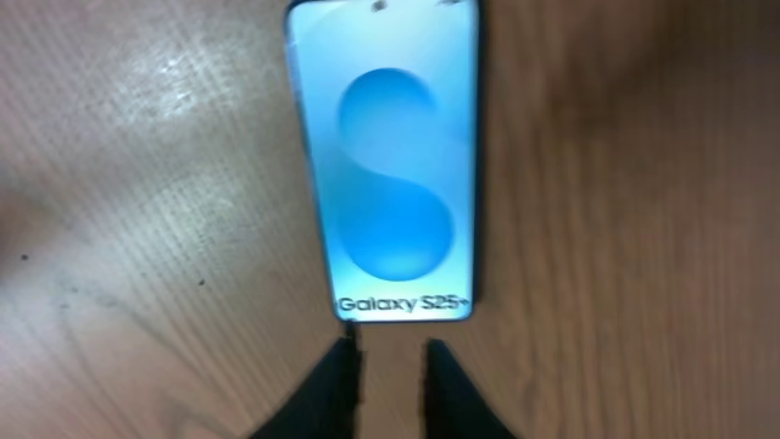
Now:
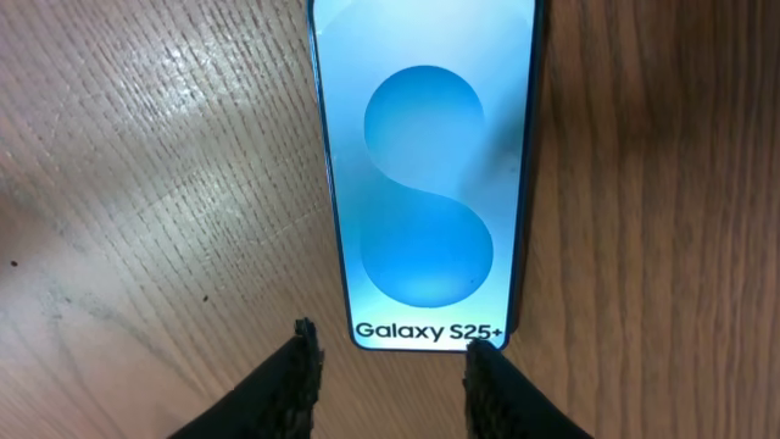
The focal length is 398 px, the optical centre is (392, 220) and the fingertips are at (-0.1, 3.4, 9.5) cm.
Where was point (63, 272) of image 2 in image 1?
[71, 263]
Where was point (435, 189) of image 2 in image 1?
[402, 174]
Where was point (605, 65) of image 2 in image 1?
[536, 64]
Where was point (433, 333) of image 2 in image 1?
[407, 305]
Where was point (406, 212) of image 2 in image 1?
[378, 196]
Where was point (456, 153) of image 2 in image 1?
[417, 142]
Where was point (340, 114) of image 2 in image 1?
[319, 112]
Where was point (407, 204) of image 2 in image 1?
[379, 189]
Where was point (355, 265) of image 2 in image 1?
[336, 246]
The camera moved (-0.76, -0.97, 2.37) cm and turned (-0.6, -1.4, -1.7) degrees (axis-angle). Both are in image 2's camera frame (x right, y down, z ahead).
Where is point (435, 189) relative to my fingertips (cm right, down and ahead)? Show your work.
Same point in image 1: (402, 174)
Lens distortion: small
With the camera's turn undone = (402, 174) rotated by (0.6, 1.4, 1.7) degrees = (413, 170)
Disparity in x = 413 - 435 = -22 px
Pixels from centre = 413 - 392 = 21 px
Depth = (focal length * move right - pixels from centre * move ahead) / disparity = (398 * (-0.76) - 21 * 2.37) / (-22) = (-302.48 - 49.77) / (-22) = -352.25 / (-22) = 16.0 cm
Right of the camera = (x - centre x) * depth / focal length = (435 - 392) * 16.0 / 398 = 1.7 cm
Down from the camera = (y - centre y) * depth / focal length = (189 - 220) * 16.0 / 398 = -1.2 cm
From the fingertips = (right, down, depth) - fingertips = (1.7, -1.2, 16.0) - (-0.1, 3.4, 9.5) = (1.8, -4.6, 6.5) cm
Would closing now pinch that exact spot? no
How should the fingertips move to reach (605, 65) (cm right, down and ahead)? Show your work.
Same point in image 1: (536, 64)
Lens distortion: small
With the camera's turn undone = (536, 64) rotated by (0.6, 1.4, 1.7) degrees = (552, 62)
Disparity in x = 552 - 605 = -53 px
Pixels from centre = 552 - 392 = 160 px
Depth = (focal length * move right - pixels from centre * move ahead) / disparity = (398 * (-0.76) - 160 * 2.37) / (-53) = (-302.48 - 379.2) / (-53) = -681.68 / (-53) = 12.9 cm
Right of the camera = (x - centre x) * depth / focal length = (605 - 392) * 12.9 / 398 = 6.9 cm
Down from the camera = (y - centre y) * depth / focal length = (65 - 220) * 12.9 / 398 = -5.0 cm
From the fingertips = (right, down, depth) - fingertips = (6.9, -5.0, 12.9) - (-0.1, 3.4, 9.5) = (7.0, -8.4, 3.4) cm
Would closing now pinch that exact spot? no
